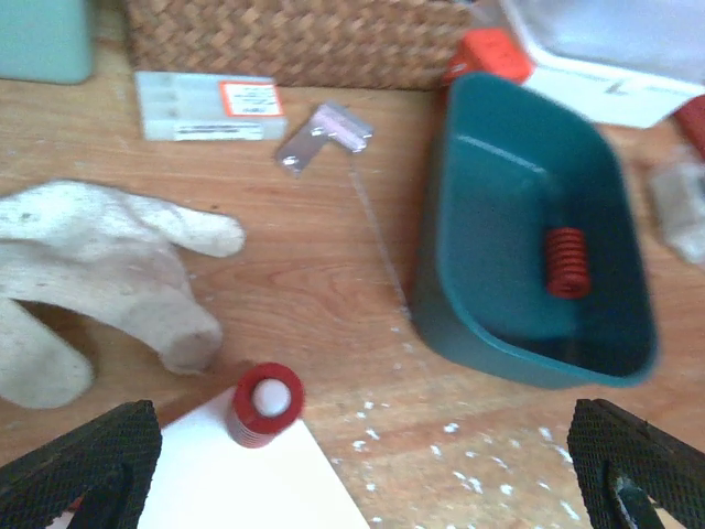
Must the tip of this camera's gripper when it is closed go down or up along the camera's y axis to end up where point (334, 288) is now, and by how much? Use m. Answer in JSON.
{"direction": "up", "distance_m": 0.021}

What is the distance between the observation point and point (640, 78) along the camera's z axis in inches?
17.02

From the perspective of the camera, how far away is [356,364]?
0.269 m

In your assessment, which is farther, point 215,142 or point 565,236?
point 565,236

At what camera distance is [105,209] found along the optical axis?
23.1 cm

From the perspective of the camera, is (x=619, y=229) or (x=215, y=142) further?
(x=619, y=229)

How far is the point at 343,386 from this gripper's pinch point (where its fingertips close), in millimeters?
168

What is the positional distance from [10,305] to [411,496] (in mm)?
223

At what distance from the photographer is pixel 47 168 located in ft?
0.847

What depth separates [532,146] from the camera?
39.6cm

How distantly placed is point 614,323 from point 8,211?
38.5 cm

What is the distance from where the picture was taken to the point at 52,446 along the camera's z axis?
0.069 metres

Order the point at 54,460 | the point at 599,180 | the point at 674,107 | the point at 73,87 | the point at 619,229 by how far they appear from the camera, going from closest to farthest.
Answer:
the point at 54,460, the point at 73,87, the point at 619,229, the point at 599,180, the point at 674,107

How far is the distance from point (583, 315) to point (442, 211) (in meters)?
0.162

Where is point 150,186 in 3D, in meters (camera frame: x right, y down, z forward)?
(-0.135, -0.054, 0.275)

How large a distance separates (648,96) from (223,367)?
1.690 ft

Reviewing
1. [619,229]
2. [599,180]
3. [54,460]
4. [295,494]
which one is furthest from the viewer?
[599,180]

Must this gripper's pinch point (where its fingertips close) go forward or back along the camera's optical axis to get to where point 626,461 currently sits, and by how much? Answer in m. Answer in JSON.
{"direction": "back", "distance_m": 0.021}

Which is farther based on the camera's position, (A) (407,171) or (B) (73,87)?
(A) (407,171)

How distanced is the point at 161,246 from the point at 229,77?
153mm

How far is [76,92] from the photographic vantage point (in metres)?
0.288

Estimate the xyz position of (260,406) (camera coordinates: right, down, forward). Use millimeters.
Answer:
(-40, 54, 171)

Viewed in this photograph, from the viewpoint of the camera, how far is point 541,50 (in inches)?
15.21

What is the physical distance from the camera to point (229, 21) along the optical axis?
0.930 feet

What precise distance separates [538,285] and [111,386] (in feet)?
0.999

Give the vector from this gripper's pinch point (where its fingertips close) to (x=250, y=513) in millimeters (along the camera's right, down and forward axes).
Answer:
(-52, 81, 106)

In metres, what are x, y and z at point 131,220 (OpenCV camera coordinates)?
(-0.126, -0.027, 0.235)
